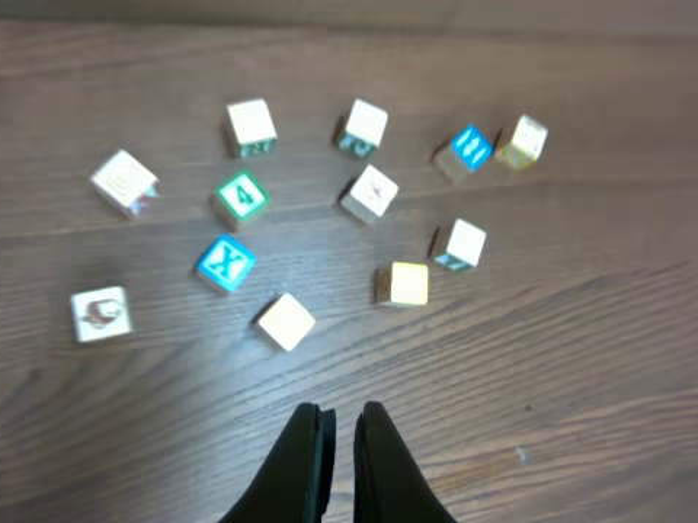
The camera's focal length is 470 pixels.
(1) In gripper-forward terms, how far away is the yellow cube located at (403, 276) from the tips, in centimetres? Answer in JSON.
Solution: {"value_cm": 25.2}
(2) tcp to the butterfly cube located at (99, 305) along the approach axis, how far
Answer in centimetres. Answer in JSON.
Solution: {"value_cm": 18.7}
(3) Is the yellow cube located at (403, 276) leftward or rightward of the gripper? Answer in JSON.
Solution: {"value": "right"}
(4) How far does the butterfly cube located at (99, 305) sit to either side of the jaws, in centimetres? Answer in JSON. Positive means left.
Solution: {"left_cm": 14.6}
